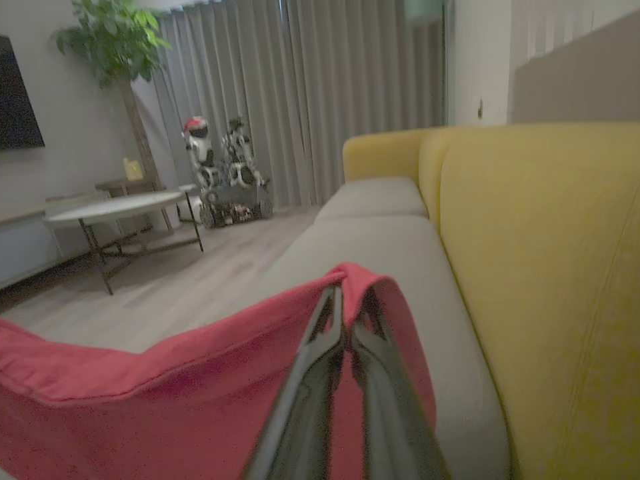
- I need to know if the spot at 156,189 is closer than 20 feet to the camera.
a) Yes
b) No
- a) Yes
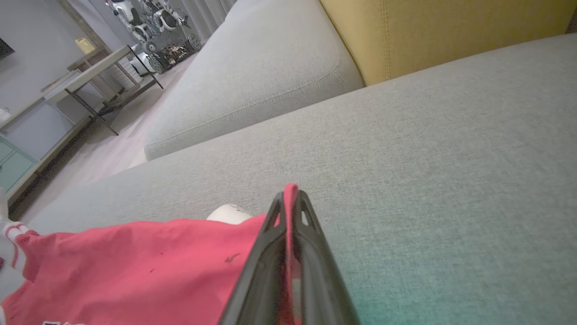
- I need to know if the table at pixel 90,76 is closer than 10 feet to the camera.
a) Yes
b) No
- a) Yes
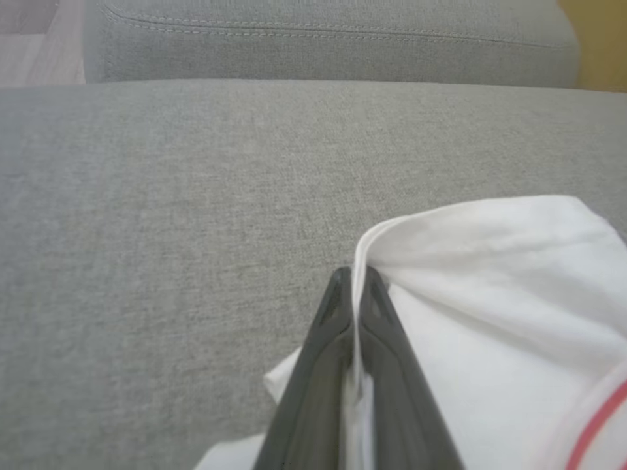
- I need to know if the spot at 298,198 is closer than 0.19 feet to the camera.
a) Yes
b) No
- b) No
